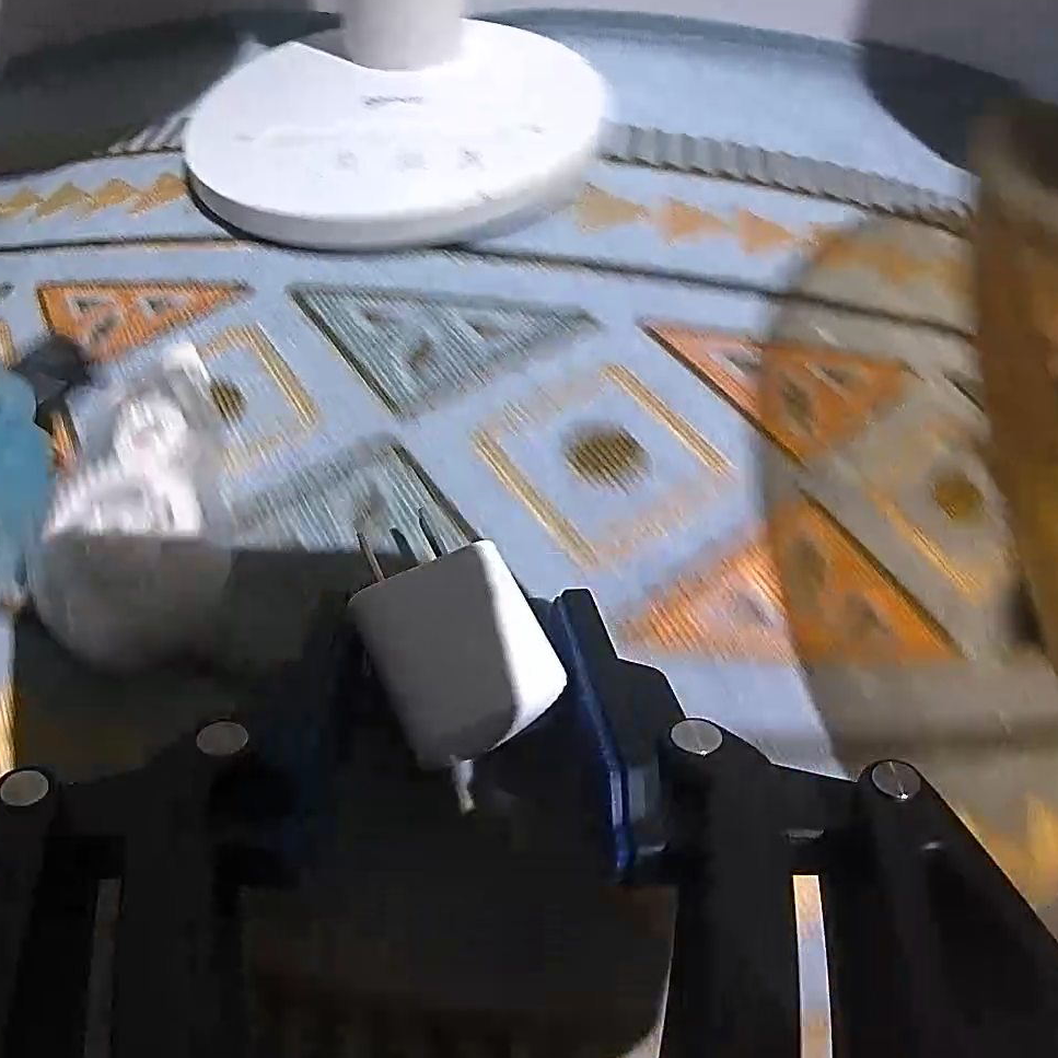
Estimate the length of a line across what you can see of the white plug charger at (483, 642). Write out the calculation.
Physical size ≈ 2.7 cm
Endpoints: (385, 692), (537, 616)
Apparent size = sqrt((537 - 385)^2 + (692 - 616)^2) = 170 px
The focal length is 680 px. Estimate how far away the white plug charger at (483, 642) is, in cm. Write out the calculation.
Depth = focal length * physical size / apparent size = 680 * 2.7 / 170 = 10.8 cm
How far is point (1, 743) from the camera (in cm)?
11.5
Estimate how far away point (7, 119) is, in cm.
28.7
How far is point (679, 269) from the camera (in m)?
0.186
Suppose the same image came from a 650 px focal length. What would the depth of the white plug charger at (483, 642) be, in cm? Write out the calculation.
Depth = focal length * physical size / apparent size = 650 * 2.7 / 170 = 10.3 cm
